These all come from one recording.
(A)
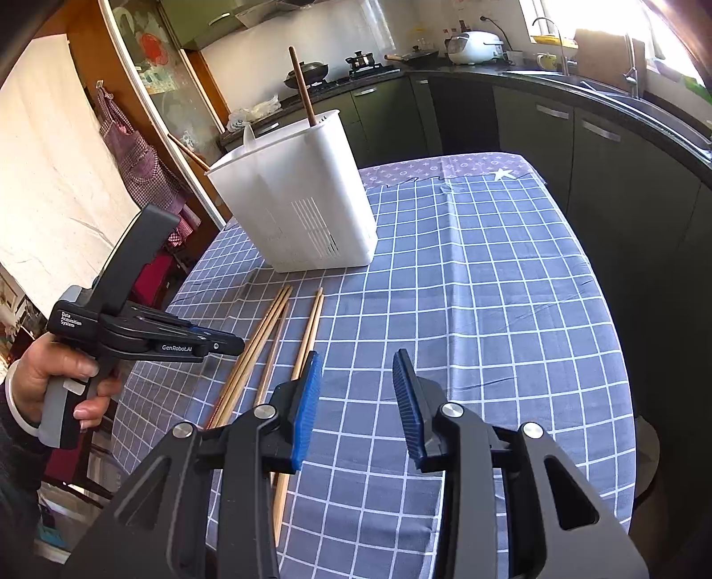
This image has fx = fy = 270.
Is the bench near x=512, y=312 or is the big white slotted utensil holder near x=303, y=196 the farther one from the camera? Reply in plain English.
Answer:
My answer is the big white slotted utensil holder.
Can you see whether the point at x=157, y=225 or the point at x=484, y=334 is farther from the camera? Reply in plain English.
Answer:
The point at x=484, y=334, by depth.
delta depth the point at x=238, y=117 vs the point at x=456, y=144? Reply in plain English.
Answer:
The gap is 25.9 cm.
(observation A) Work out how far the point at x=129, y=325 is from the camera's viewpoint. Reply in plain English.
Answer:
The point at x=129, y=325 sits about 13.2 cm away.
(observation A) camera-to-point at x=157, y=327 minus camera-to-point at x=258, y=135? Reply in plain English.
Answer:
Around -131.5 cm, I think.
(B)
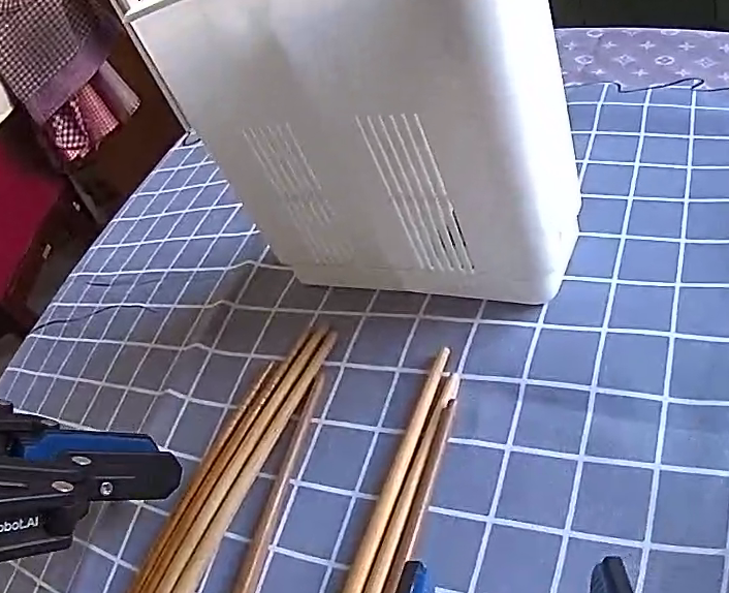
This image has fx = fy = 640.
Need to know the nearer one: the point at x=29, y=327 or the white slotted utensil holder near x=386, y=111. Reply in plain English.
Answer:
The white slotted utensil holder near x=386, y=111, by the look of it.
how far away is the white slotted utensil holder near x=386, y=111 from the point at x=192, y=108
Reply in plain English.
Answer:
Best guess: 8.6 cm.
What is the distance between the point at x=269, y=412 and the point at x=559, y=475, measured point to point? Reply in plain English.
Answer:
Around 12.2 cm.
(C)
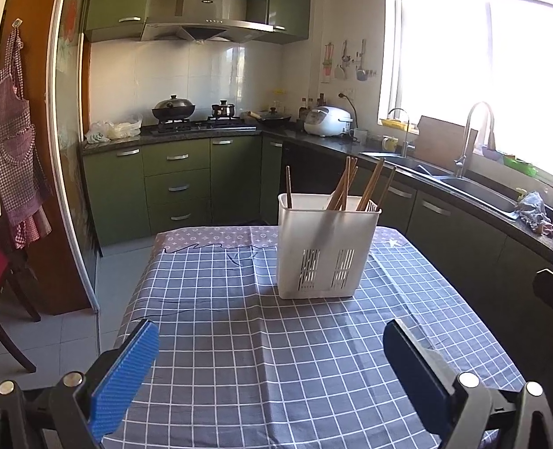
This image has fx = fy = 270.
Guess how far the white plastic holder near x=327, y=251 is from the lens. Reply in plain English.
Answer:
Approximately 39.0 cm.
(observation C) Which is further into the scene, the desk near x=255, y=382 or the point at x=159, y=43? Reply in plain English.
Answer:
the point at x=159, y=43
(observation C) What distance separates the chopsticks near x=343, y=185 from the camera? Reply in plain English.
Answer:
Maybe 34.6 cm.
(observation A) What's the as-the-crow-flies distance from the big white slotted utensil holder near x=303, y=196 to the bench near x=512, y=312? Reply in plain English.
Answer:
20.9 cm or so.
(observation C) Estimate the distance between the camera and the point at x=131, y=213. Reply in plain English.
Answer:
Approximately 170.2 cm.
